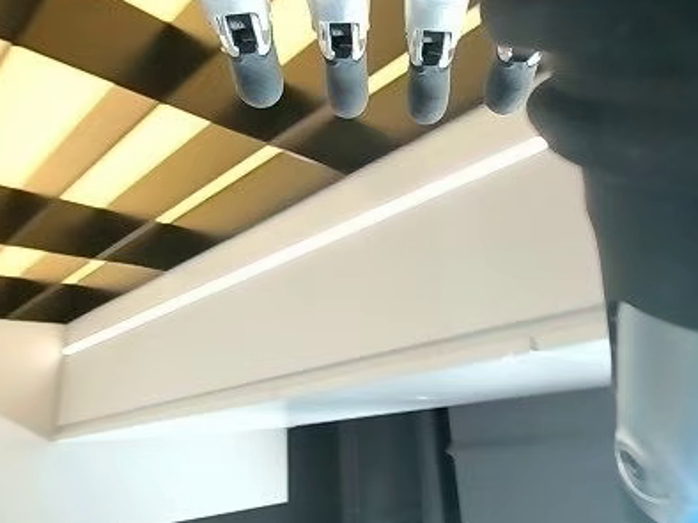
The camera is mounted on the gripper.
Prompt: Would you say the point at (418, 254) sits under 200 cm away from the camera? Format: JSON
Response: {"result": true}

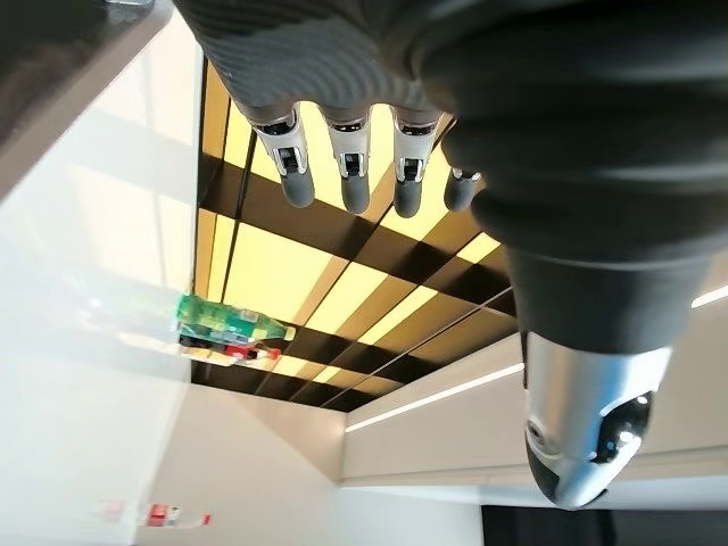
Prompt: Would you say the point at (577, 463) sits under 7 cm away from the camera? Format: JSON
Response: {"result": false}

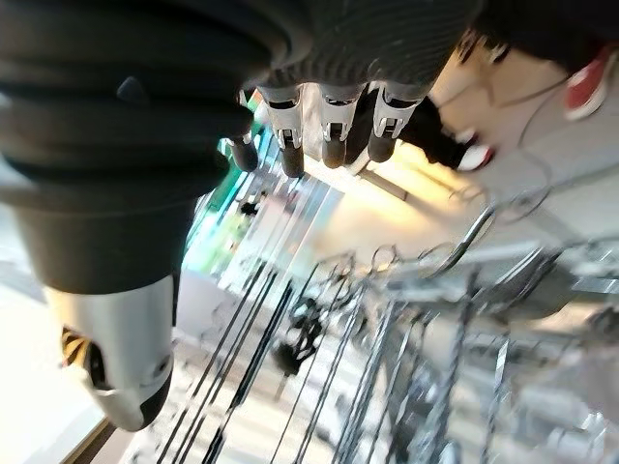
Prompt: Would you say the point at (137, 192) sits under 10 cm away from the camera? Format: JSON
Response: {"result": true}

